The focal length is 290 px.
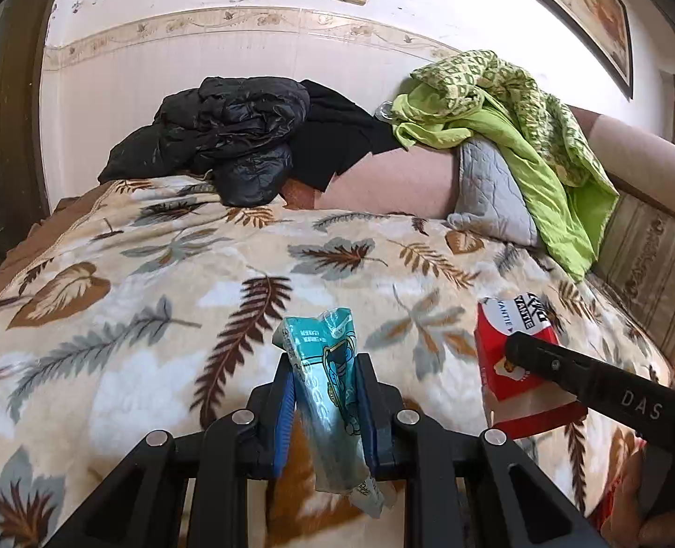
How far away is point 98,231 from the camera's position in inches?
14.80

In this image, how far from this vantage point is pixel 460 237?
2.067 ft

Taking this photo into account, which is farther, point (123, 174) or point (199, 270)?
point (123, 174)

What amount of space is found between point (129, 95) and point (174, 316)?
0.881 m

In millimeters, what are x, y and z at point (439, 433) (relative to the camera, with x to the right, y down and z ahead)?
(29, 44, 68)

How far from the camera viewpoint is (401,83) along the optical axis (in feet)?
2.698

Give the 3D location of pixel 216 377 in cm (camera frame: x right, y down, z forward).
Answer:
(-10.3, 8.9, 22.0)

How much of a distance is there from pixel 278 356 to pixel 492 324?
18.8 cm

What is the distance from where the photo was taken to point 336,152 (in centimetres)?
64.8

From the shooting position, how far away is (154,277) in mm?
303

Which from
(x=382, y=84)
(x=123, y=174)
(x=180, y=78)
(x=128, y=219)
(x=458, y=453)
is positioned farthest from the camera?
(x=382, y=84)

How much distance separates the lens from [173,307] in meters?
0.261

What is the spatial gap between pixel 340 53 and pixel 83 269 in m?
0.917

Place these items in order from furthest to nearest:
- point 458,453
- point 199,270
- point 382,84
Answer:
point 382,84
point 199,270
point 458,453

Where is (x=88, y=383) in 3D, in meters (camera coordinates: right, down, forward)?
(-0.222, 0.096, 0.169)

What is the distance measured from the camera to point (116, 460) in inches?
4.90

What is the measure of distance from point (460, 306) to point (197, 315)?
1.107ft

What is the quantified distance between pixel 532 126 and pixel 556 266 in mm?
450

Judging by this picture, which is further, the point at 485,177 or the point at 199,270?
the point at 485,177

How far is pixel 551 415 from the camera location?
110 millimetres

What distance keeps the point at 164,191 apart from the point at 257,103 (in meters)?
0.285

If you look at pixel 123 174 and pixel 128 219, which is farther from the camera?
pixel 123 174

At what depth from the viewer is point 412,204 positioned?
73.1 centimetres
